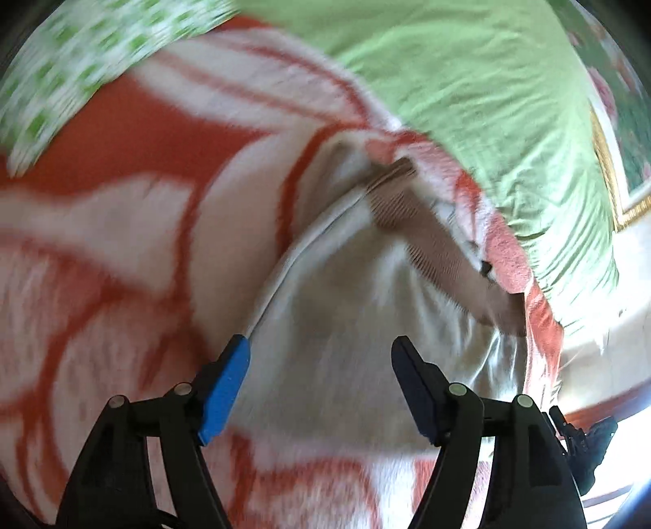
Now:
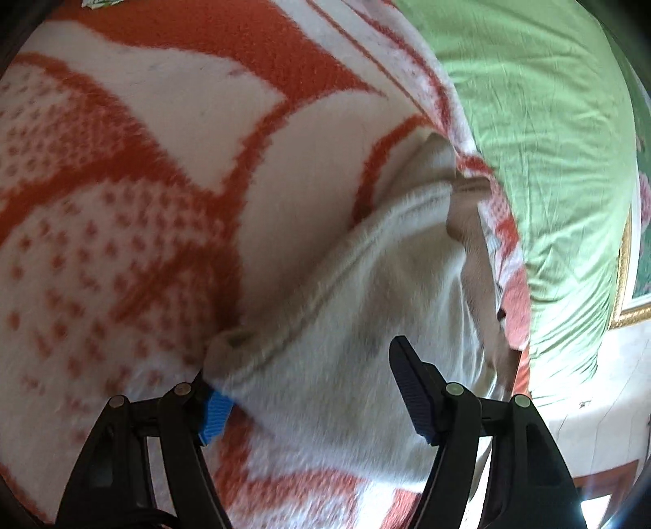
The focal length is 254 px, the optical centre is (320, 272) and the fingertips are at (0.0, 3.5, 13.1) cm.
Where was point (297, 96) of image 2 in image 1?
[204, 179]
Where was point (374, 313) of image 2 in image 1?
[302, 339]
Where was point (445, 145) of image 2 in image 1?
[349, 150]
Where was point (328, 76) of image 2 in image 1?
[224, 143]
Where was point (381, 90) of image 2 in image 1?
[276, 127]
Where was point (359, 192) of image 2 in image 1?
[277, 238]
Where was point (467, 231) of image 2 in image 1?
[403, 217]
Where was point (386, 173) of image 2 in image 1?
[300, 207]
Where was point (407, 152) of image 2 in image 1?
[316, 175]
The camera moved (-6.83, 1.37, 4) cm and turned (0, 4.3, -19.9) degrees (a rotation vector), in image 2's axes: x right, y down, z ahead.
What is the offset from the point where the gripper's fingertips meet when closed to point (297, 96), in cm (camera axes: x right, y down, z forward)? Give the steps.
Same point in image 1: (204, 179)
Lens distortion: too large to triangulate
Depth by eye: about 14.9 cm
Right of the camera: about -1.6 cm
Down from the camera: about -12.6 cm
From the fingertips = (right, down, depth) - fingertips = (-1.6, -12.6, 14.9) - (0.0, 3.5, 13.1) = (-1.6, -16.1, 1.8) cm
If I closed now, would that point be between the fingertips? no
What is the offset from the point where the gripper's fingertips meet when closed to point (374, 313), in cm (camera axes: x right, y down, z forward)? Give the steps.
Same point in image 1: (302, 339)
Lens distortion: small
Without the rotation = (302, 339) rotated by (0, -4.3, 19.9) degrees = (261, 326)
Shift in x = 261 - 374 = -113 px
Pixels from centre = 261 - 320 = -59 px
Depth = (focal length * move right - pixels from centre * move ahead) / shift = (254 * (-6.83) - (-59) * 4) / (-113) = (-1734.82 - (-236)) / (-113) = -1498.82 / (-113) = 13.3 cm
Right of the camera = (x - centre x) * depth / focal length = (374 - 320) * 13.3 / 254 = 2.8 cm
Down from the camera = (y - centre y) * depth / focal length = (313 - 272) * 13.3 / 254 = 2.1 cm
From the fingertips = (right, down, depth) - fingertips = (2.8, 2.1, 13.3) - (0.0, 3.5, 13.1) = (2.8, -1.4, 0.2) cm
If I closed now, would that point be between the fingertips? maybe
